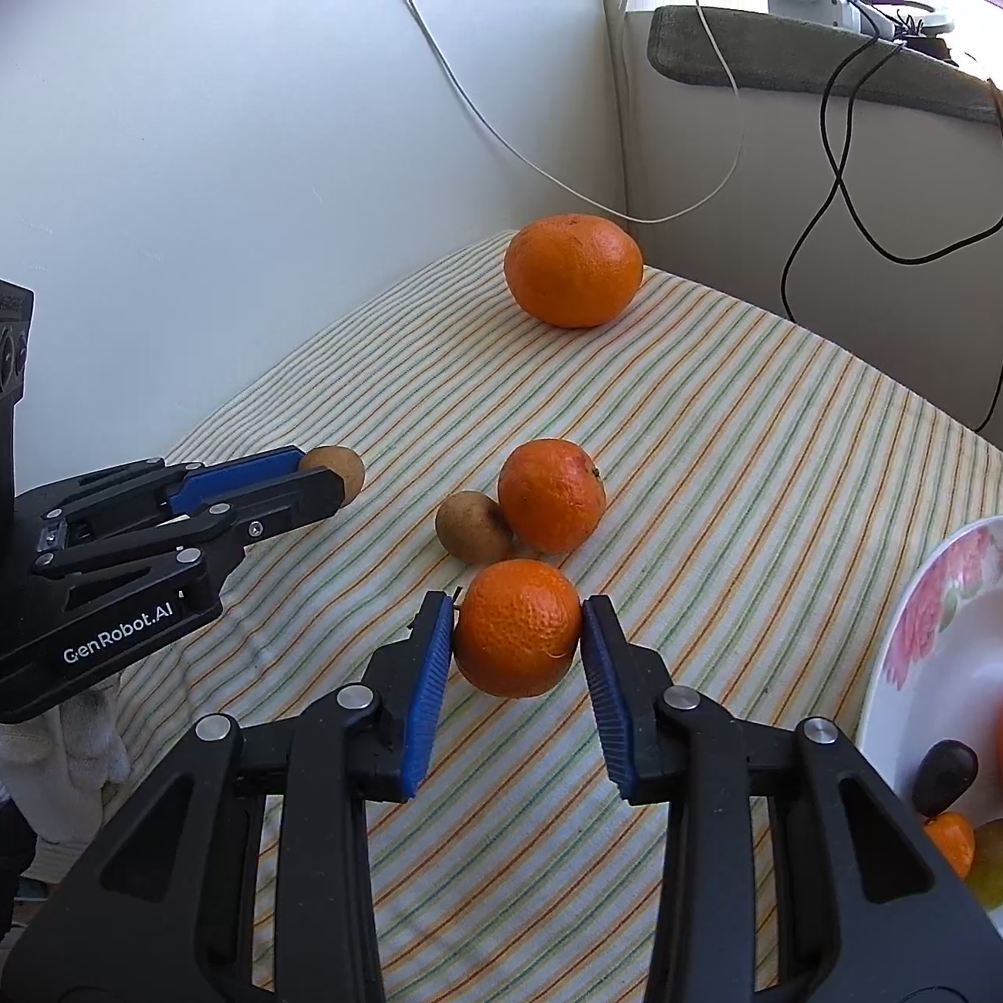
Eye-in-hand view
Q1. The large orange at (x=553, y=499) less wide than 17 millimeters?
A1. nope

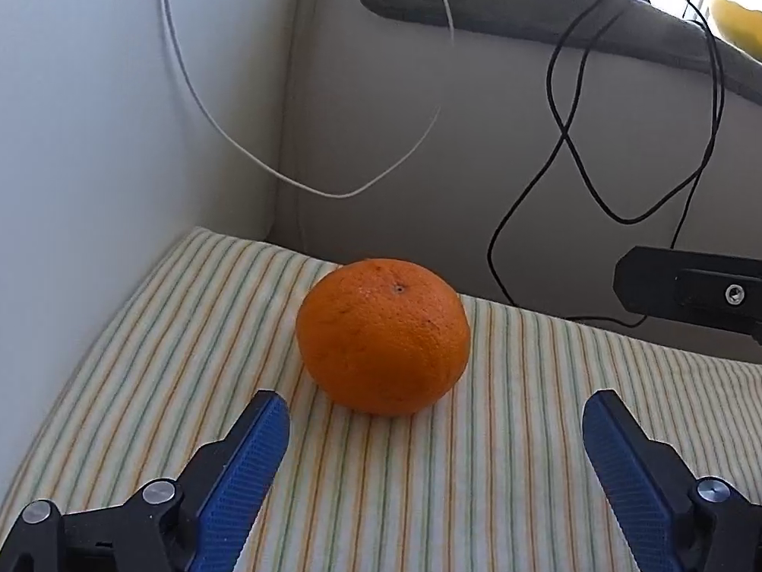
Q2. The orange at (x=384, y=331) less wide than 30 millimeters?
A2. nope

